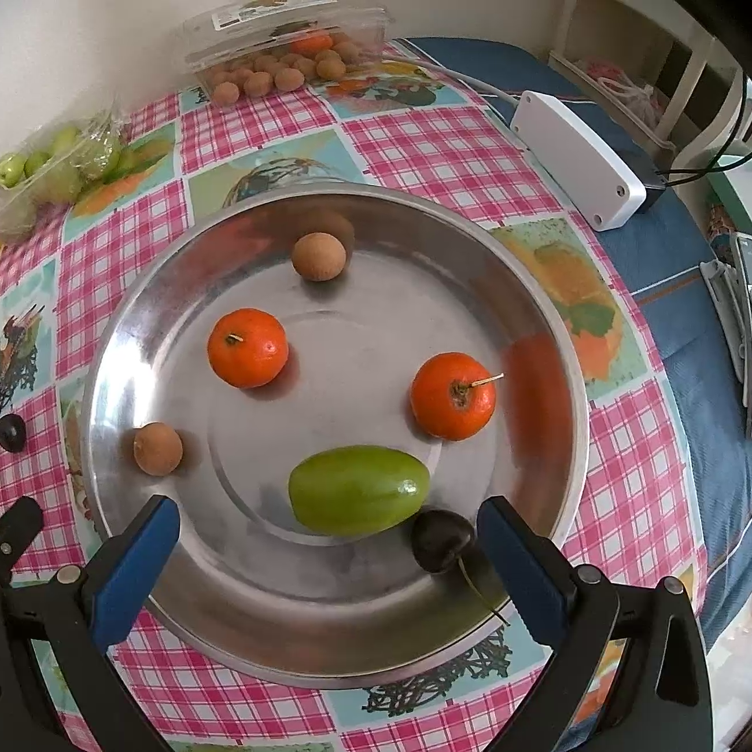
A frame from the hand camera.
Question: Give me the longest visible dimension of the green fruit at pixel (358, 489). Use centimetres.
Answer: close to 5.6 cm

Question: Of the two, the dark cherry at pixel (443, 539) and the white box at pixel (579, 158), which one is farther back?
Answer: the white box

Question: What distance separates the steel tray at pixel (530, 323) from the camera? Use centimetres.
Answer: It's roughly 14.0 cm from the lens.

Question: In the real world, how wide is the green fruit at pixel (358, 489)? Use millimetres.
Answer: 37 mm

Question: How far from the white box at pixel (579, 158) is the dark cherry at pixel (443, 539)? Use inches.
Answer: 10.0 in

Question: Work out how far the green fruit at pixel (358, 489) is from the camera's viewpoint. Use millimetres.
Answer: Estimated at 129 mm.

